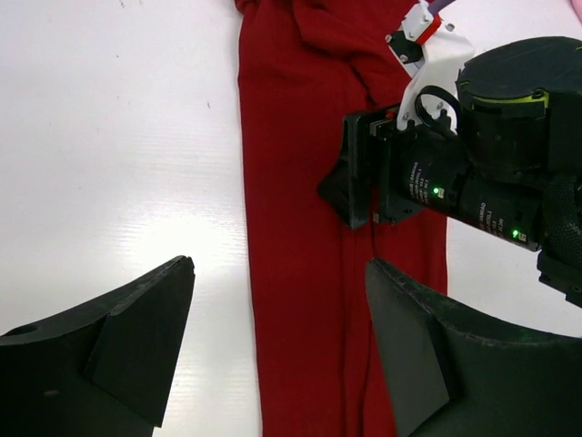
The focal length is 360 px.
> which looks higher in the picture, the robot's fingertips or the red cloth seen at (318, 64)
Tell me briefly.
In the picture, the red cloth seen at (318, 64) appears higher than the robot's fingertips.
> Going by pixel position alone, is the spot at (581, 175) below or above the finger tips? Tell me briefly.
The spot at (581, 175) appears above the finger tips in the image.
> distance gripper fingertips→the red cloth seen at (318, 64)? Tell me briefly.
Close to 31.5 cm.
